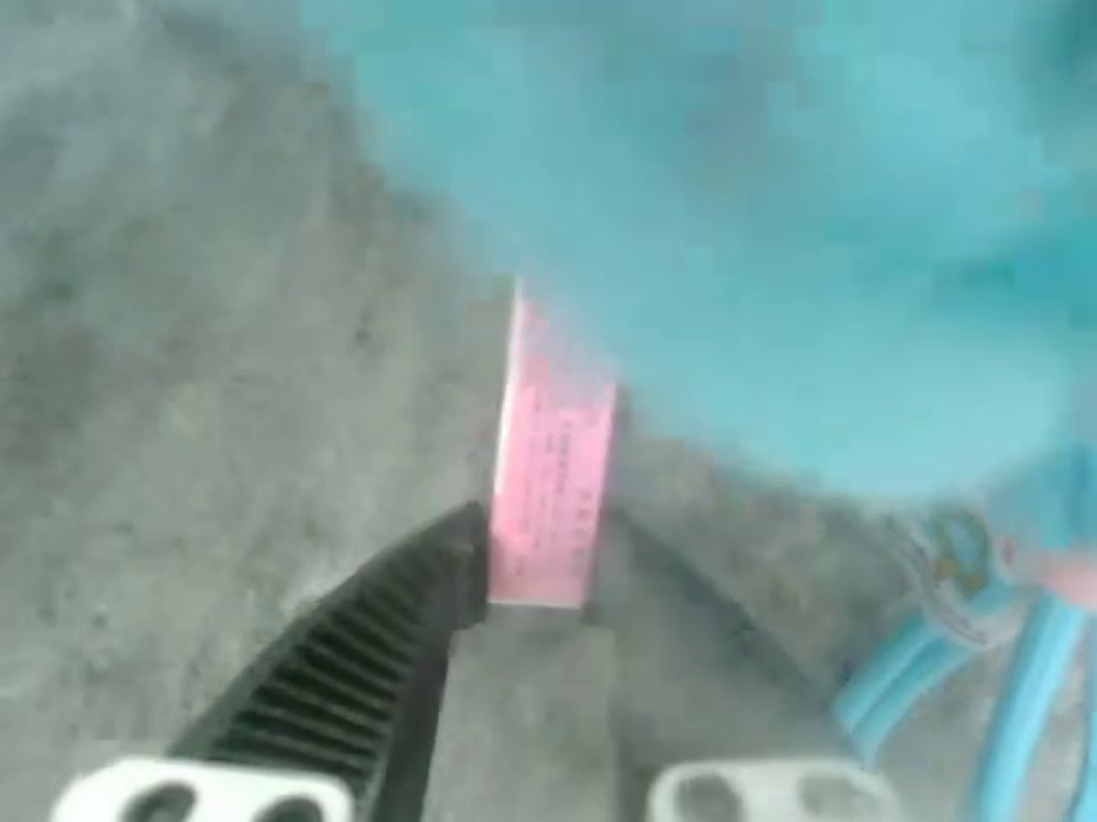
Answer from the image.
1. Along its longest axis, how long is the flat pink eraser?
approx. 43 mm
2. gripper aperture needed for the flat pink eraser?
approx. 17 mm
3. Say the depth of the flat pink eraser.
approx. 116 mm
